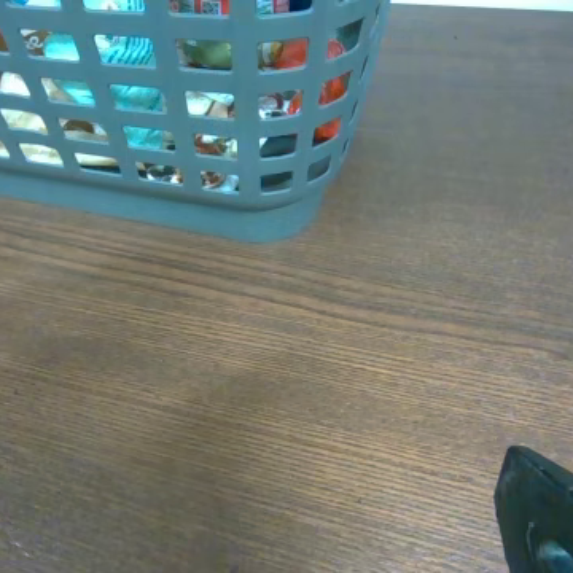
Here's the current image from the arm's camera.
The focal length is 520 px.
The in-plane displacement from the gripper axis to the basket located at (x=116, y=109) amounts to 0.058 metres to the left and 0.045 metres up.
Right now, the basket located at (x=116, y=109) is 0.202 metres from the gripper tips.
